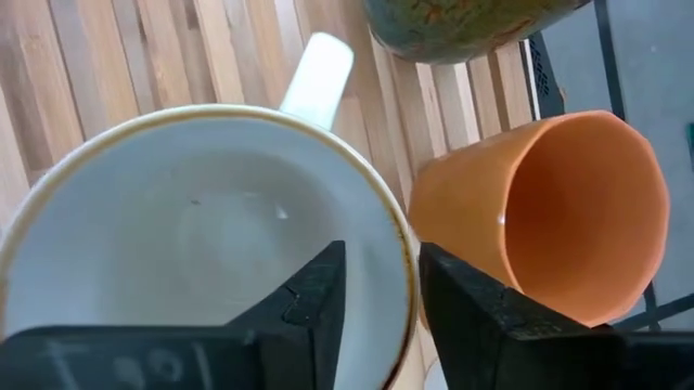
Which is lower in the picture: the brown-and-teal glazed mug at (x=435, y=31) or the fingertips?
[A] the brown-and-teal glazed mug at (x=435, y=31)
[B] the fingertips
B
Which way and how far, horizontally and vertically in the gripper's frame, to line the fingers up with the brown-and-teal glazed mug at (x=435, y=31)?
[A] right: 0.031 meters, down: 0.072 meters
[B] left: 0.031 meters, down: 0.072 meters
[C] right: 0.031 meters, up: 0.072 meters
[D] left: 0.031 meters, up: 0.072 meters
C
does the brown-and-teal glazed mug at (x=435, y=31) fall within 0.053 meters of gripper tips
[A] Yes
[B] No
B
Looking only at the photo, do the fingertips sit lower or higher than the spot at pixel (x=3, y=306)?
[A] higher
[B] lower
A
